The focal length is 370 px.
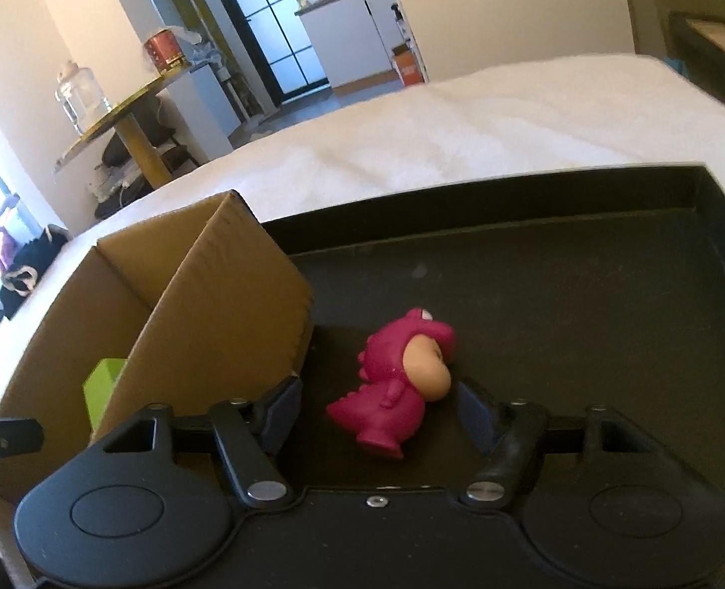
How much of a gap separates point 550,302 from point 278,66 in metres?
3.226

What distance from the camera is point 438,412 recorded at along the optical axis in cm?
15.1

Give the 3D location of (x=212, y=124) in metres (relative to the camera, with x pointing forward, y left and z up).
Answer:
(1.622, 0.761, 0.850)

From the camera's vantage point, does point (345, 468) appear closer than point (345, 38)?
Yes

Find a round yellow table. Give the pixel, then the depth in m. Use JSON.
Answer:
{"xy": [118, 111], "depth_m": 0.654}

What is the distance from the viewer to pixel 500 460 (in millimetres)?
64

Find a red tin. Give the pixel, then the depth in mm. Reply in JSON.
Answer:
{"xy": [164, 51], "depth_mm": 768}

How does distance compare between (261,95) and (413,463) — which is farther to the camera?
(261,95)

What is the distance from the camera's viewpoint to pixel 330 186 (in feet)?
1.180

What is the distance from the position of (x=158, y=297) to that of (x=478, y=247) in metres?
0.213

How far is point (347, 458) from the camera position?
0.152m

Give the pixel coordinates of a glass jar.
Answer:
(81, 96)

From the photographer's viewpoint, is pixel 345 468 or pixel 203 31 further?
pixel 203 31

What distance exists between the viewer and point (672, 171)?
0.147 meters

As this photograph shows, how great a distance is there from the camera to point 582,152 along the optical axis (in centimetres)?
24.8

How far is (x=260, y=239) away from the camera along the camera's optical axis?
6.37 inches

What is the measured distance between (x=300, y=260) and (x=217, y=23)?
3.239 m

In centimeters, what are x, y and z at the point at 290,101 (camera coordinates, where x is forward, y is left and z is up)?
(285.2, 63.2, 165.7)

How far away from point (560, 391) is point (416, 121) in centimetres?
36.6

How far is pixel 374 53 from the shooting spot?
2111 millimetres
